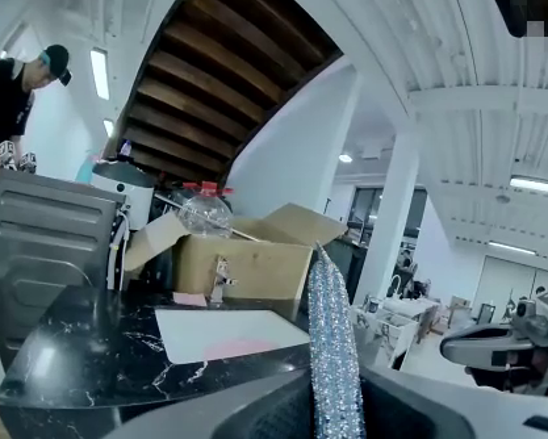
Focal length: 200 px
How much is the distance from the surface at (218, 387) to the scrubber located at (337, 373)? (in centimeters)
31.8 centimeters
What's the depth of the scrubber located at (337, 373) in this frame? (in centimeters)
6.6 centimeters
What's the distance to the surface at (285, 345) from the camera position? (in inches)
18.7 inches
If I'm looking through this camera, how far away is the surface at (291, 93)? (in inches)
71.6 inches
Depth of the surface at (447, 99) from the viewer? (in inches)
50.8 inches
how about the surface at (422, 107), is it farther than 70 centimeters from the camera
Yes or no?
yes
